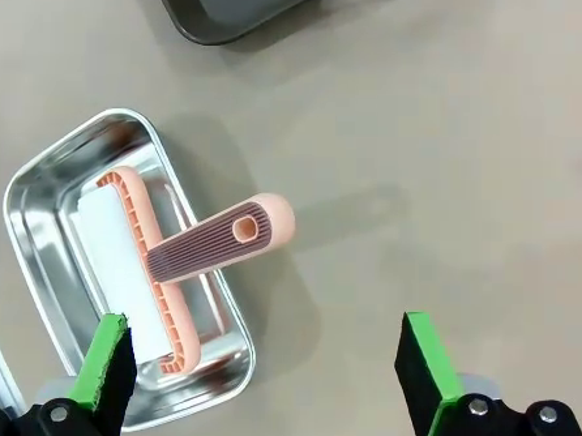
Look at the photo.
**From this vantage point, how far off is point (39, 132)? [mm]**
337 millimetres.

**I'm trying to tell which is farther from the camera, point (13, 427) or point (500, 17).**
Point (500, 17).

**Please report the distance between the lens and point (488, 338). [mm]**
283 millimetres.

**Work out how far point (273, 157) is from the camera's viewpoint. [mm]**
304 millimetres.

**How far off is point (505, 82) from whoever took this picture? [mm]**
277 millimetres.

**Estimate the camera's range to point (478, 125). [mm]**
281 millimetres.

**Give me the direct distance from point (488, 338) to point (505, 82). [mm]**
165 millimetres.

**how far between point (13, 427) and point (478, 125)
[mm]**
286 millimetres.

